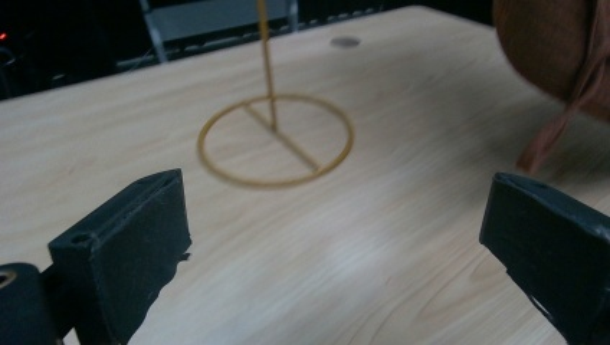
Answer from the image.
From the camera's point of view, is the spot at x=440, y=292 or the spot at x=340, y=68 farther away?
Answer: spot at x=340, y=68
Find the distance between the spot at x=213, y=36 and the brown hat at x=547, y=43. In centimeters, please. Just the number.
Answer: 213.0
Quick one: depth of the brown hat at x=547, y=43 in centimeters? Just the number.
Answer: 20.8
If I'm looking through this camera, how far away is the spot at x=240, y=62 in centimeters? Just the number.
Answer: 47.4
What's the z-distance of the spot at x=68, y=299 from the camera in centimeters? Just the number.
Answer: 5.6
